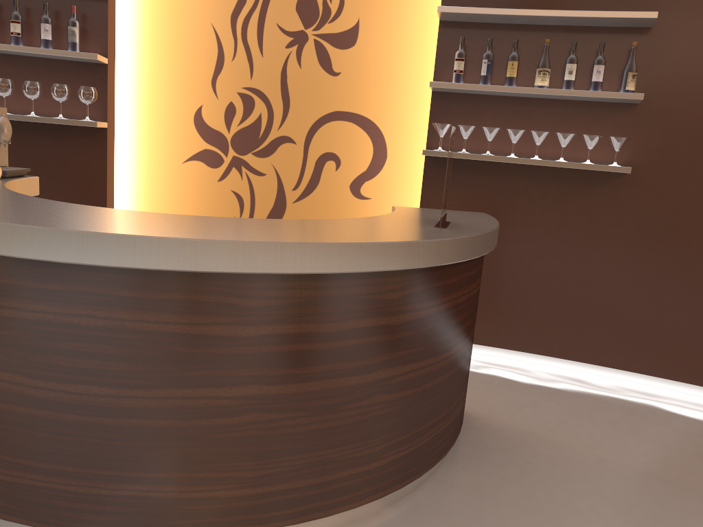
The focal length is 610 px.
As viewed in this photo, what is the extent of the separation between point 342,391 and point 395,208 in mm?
1279

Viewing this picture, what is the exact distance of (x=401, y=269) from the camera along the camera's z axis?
2.08m

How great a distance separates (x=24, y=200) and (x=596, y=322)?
339 cm

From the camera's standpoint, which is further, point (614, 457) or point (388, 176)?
point (388, 176)

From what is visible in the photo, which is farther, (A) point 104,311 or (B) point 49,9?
(B) point 49,9

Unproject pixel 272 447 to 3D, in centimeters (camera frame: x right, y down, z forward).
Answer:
(-26, 61, 203)

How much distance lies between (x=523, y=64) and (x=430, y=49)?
1033mm

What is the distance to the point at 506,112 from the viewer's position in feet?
13.0

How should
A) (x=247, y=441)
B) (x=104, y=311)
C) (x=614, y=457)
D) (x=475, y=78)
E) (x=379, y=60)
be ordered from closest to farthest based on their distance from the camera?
1. (x=104, y=311)
2. (x=247, y=441)
3. (x=614, y=457)
4. (x=475, y=78)
5. (x=379, y=60)

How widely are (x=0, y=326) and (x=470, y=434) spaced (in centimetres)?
221

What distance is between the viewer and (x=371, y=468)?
226 centimetres

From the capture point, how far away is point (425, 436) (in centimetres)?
248

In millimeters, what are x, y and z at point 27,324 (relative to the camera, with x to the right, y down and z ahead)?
(-996, 189, 1870)

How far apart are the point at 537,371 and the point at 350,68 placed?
2.68 meters

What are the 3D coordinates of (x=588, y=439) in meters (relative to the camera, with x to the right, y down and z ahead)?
(1.24, 0.92, 3.18)

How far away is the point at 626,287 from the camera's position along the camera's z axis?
392 cm

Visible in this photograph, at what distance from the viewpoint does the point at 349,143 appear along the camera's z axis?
4.89m

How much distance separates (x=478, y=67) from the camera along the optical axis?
13.0ft

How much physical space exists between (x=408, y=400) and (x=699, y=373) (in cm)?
247

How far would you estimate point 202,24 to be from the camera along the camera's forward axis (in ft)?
15.7

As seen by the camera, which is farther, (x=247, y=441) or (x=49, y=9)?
(x=49, y=9)

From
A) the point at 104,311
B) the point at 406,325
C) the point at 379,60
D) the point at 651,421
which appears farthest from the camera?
the point at 379,60

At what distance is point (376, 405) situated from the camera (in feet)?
7.26
